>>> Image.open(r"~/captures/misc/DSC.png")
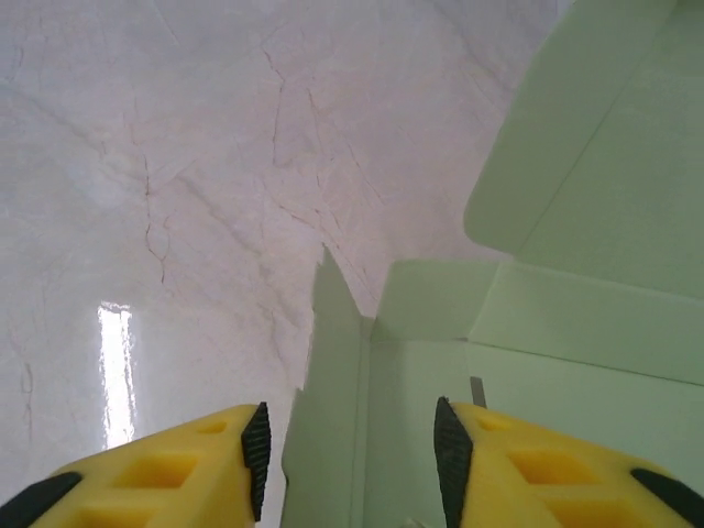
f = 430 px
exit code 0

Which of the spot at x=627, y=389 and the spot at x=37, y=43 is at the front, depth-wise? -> The spot at x=627, y=389
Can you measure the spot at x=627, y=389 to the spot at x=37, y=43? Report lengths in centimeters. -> 37.1 cm
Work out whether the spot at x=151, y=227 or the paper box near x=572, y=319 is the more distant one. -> The spot at x=151, y=227
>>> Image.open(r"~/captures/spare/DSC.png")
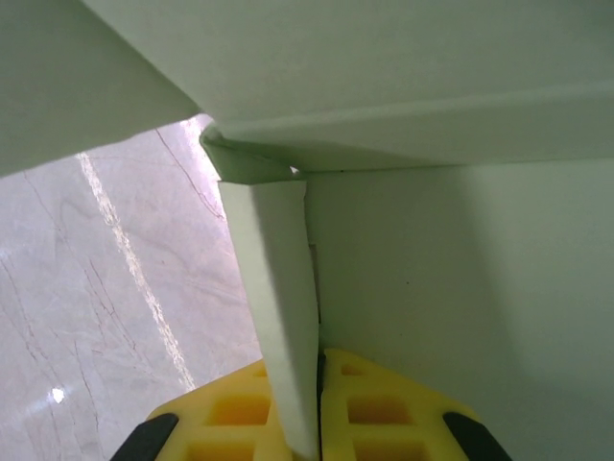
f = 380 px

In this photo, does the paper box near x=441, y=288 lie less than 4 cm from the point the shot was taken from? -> No
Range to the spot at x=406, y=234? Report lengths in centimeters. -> 8.0 cm
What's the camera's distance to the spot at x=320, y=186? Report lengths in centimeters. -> 8.3 cm
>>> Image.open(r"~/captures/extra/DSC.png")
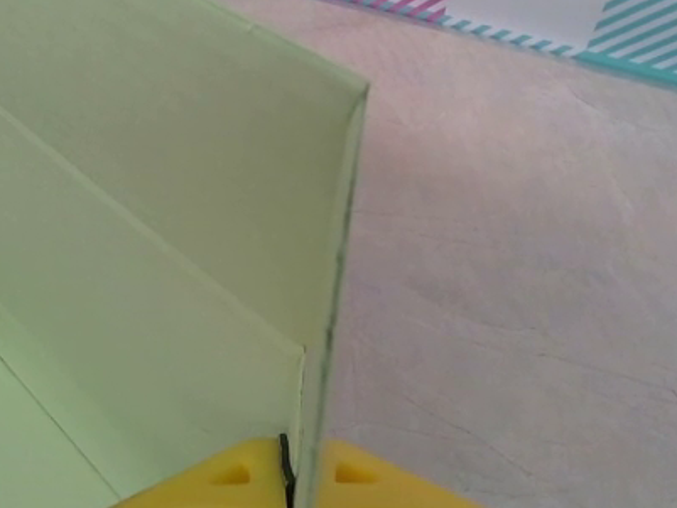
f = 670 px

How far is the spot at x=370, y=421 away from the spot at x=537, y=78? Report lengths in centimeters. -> 22.7 cm
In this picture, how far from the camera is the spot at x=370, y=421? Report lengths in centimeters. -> 23.4 cm
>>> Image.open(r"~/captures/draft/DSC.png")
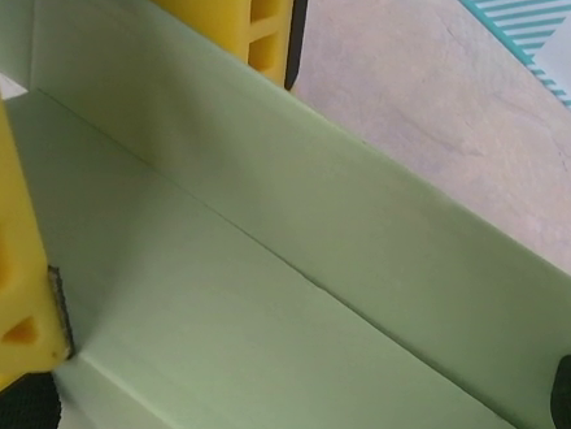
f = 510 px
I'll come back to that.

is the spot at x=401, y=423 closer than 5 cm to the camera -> No
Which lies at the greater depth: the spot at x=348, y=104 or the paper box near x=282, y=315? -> The spot at x=348, y=104
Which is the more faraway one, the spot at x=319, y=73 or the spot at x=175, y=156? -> The spot at x=319, y=73
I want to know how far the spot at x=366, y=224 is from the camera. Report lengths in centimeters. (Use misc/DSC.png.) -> 21.7 cm
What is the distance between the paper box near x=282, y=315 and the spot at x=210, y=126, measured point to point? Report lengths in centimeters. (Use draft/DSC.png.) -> 3.8 cm
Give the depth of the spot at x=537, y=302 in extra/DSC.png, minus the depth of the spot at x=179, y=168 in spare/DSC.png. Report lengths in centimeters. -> 17.4 cm
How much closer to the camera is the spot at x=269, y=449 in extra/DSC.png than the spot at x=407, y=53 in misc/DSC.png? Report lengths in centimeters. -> 17.9 cm
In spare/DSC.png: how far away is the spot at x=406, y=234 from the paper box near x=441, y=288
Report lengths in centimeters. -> 1.3 cm
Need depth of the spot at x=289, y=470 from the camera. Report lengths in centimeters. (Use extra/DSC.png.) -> 8.1 cm
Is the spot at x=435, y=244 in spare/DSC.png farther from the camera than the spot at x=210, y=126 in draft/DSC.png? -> No
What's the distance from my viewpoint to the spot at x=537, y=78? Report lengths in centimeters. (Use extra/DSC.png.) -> 36.9 cm
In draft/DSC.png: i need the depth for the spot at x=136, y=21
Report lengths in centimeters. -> 9.5 cm
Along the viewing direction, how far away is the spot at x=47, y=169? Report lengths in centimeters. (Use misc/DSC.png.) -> 22.7 cm
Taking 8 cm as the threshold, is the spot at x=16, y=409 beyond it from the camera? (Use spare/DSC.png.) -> Yes
